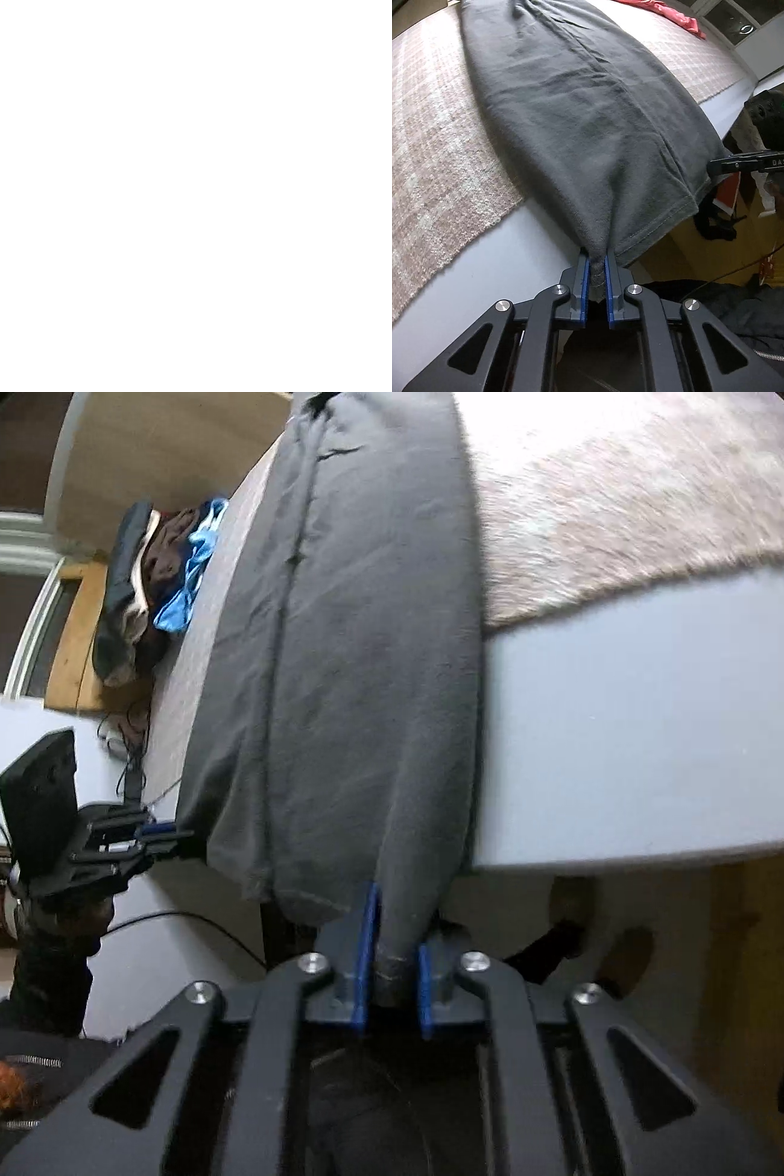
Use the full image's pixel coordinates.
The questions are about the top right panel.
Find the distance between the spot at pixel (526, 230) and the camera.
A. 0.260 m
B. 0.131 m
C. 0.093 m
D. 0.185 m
B. 0.131 m
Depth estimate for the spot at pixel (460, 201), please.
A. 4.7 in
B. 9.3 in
A. 4.7 in
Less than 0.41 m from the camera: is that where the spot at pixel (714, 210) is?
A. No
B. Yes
A. No
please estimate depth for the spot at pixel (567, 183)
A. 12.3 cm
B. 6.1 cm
A. 12.3 cm
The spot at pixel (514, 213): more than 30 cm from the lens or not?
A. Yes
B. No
B. No
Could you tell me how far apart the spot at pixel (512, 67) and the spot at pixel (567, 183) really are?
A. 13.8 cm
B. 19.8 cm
A. 13.8 cm
